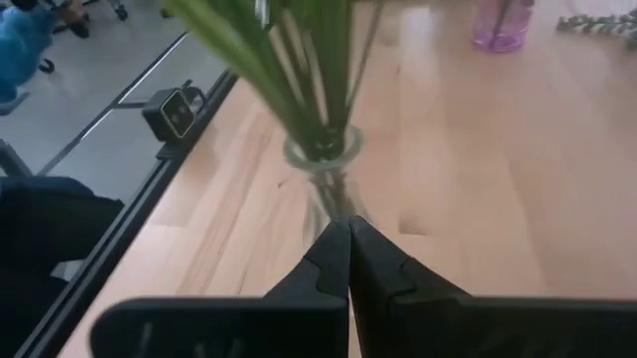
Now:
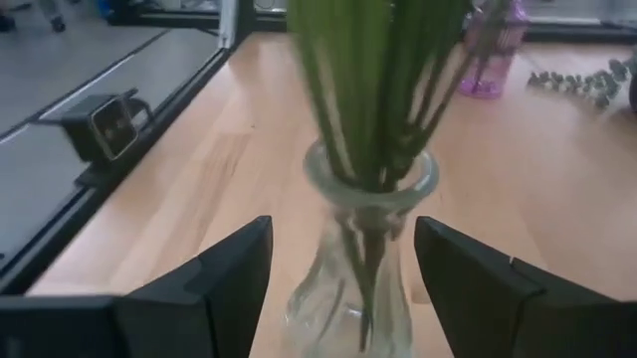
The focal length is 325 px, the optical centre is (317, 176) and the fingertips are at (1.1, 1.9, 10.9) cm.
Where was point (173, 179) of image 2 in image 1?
[225, 150]
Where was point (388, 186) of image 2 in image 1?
[336, 153]
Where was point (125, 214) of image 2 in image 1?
[193, 179]
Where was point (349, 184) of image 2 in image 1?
[312, 158]
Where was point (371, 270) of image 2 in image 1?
[339, 211]
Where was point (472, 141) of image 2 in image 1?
[482, 98]
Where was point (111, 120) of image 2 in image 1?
[176, 108]
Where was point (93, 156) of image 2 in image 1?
[166, 137]
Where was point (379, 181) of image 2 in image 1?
[329, 151]
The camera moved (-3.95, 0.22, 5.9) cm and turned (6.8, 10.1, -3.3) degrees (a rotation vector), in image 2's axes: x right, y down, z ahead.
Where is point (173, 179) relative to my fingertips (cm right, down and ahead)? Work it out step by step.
In image 1: (225, 150)
Lens distortion: small, but the shift is too small to rely on once the turn is undone
Depth by eye ~ 27.7 cm
Right of the camera = (x - centre x) * depth / focal length = (173 - 317) * 27.7 / 325 = -12.3 cm
Down from the camera = (y - centre y) * depth / focal length = (179 - 176) * 27.7 / 325 = 0.3 cm
Offset = (right, down, depth) - fingertips = (-12.3, 0.3, 27.7) - (1.1, 1.9, 10.9) = (-13.4, -1.6, 16.8) cm
Between the fingers? no
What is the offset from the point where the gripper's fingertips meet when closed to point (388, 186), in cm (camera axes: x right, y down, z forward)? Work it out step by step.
In image 1: (336, 153)
Lens distortion: small
Without the rotation = (336, 153) rotated by (-6.8, -10.1, 3.3) degrees = (279, 191)
Shift in x = 279 - 388 = -109 px
Pixels from centre = 279 - 317 = -38 px
Depth = (focal length * move right - pixels from centre * move ahead) / shift = (325 * (-3.95) - (-38) * 5.9) / (-109) = (-1283.75 - (-224.2)) / (-109) = -1059.55 / (-109) = 9.7 cm
Right of the camera = (x - centre x) * depth / focal length = (388 - 317) * 9.7 / 325 = 2.1 cm
Down from the camera = (y - centre y) * depth / focal length = (186 - 176) * 9.7 / 325 = 0.3 cm
Offset = (right, down, depth) - fingertips = (2.1, 0.3, 9.7) - (1.1, 1.9, 10.9) = (1.0, -1.6, -1.2) cm
Between the fingers? no
